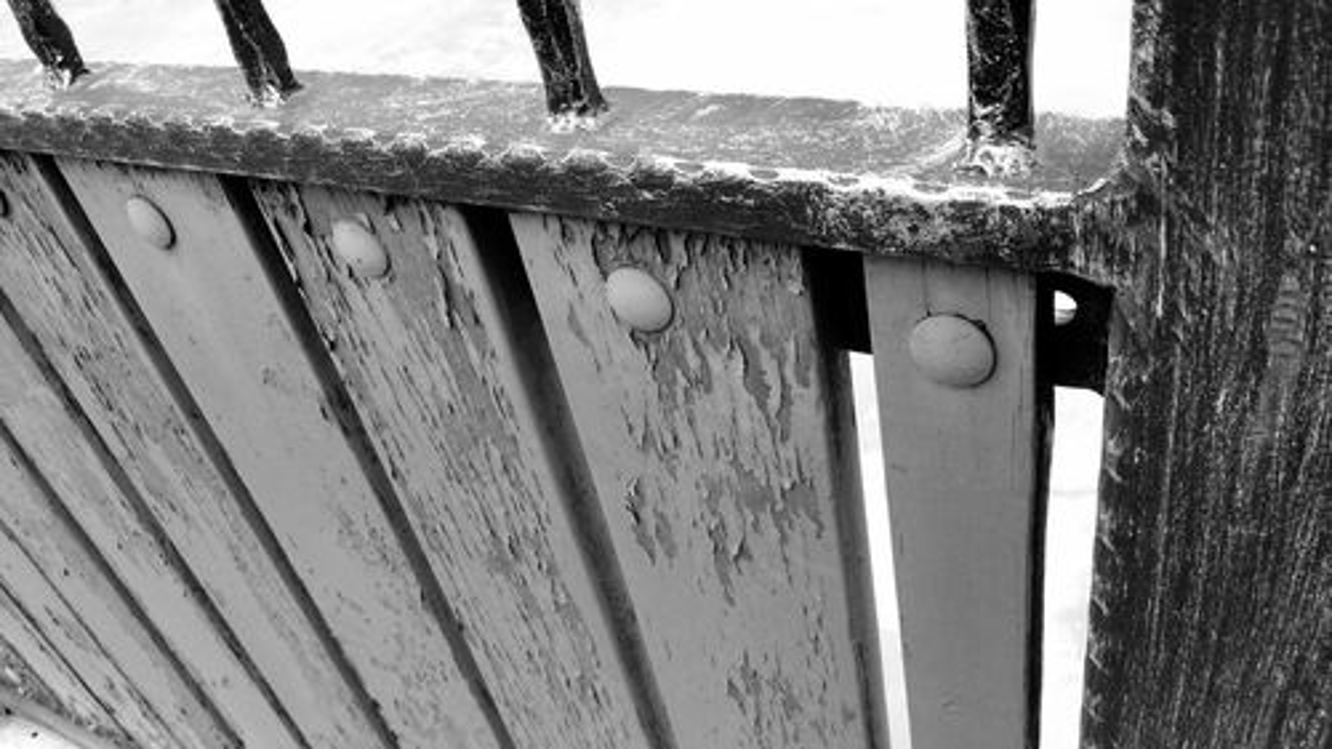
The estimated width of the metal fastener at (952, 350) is 2.5 centimeters.
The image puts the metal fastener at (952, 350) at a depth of 51.8 centimeters.
